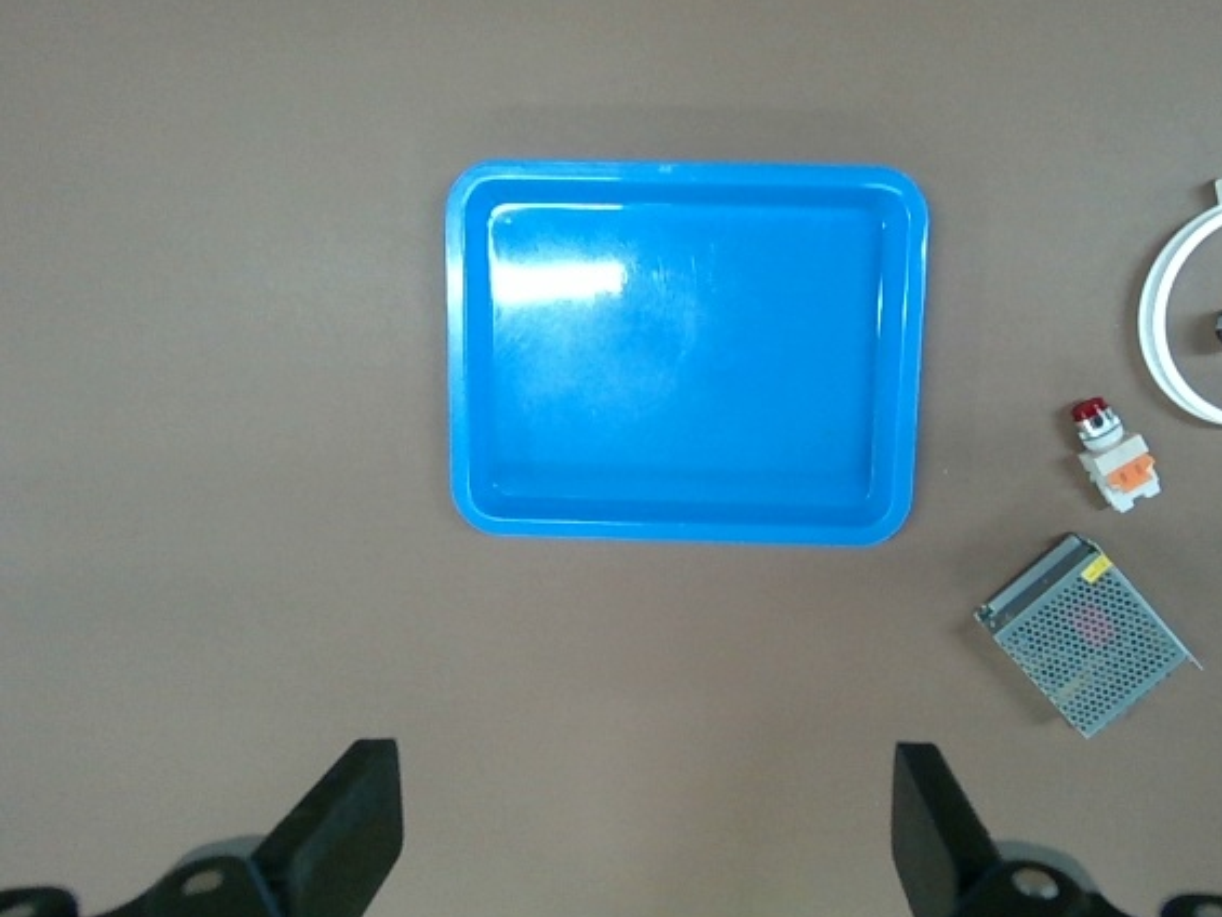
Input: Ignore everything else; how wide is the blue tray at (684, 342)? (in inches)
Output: It's about 13.0 in across.
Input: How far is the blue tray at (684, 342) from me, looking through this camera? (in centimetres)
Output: Estimated at 61.4 cm.
